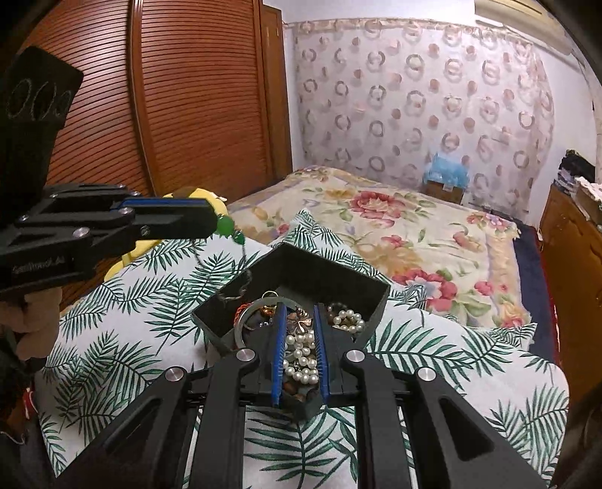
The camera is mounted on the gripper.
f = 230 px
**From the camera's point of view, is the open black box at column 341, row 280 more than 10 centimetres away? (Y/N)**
Y

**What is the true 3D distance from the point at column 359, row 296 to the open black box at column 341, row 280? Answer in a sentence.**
They're about 2.4 centimetres apart.

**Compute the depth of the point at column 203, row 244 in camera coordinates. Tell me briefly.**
37.6 centimetres, roughly.

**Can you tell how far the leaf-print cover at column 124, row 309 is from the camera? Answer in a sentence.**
The depth is 26.1 centimetres.

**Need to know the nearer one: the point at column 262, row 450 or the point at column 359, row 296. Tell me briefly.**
The point at column 262, row 450, I think.

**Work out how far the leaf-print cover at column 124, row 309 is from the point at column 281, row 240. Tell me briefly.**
Best guess: 61.6 centimetres.

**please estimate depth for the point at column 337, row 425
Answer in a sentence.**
The camera is 14.9 centimetres from the point at column 337, row 425.

